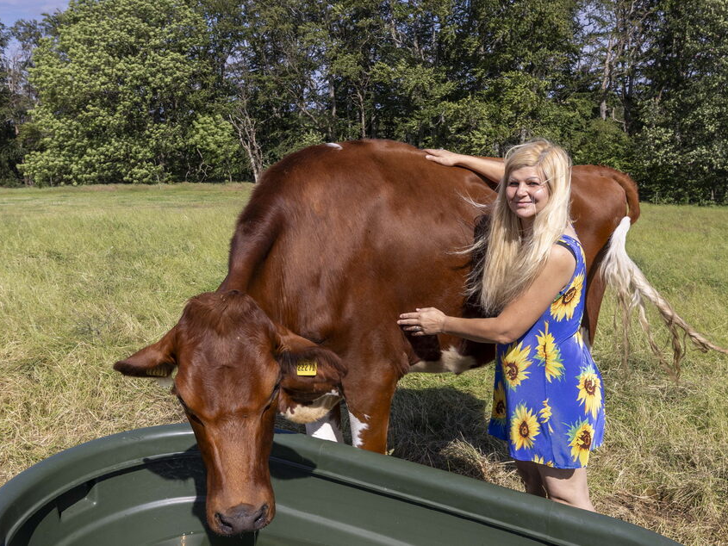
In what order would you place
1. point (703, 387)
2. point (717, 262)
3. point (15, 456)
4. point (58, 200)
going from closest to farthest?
1. point (15, 456)
2. point (703, 387)
3. point (717, 262)
4. point (58, 200)

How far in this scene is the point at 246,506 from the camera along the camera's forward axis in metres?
1.91

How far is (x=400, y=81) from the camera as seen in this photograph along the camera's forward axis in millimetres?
34634

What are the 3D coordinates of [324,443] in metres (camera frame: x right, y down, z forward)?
(-0.16, 0.69, 2.33)

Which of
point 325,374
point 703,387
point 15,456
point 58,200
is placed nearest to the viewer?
point 325,374

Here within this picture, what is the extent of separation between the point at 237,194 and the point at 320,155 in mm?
27868

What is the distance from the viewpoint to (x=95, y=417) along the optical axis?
420 centimetres

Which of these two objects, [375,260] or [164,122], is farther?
[164,122]

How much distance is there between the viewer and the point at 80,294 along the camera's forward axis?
669 centimetres

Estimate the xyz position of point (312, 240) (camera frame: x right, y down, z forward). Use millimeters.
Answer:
(-258, -160, 2869)

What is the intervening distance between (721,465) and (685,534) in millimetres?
726

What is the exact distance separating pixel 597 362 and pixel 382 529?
392 cm

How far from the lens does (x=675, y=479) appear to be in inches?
144

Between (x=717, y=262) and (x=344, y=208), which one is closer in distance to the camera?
(x=344, y=208)

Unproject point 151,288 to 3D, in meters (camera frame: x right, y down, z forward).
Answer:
(-2.74, 0.19, 7.37)

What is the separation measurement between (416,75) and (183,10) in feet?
59.9

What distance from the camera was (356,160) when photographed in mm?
3160

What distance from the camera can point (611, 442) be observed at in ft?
13.6

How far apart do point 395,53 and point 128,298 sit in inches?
1264

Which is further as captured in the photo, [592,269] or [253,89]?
[253,89]

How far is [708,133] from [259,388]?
3161cm

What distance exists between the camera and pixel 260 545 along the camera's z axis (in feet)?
7.99

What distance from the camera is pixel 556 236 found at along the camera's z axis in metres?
2.37
